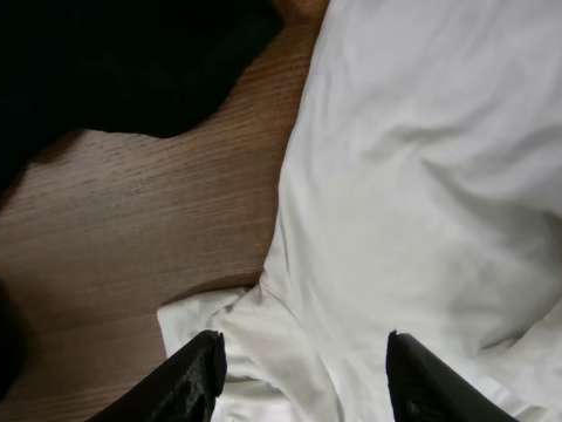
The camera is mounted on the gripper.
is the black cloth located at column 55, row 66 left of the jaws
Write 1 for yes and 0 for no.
1
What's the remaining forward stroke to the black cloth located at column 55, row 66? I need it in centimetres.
14.4 centimetres
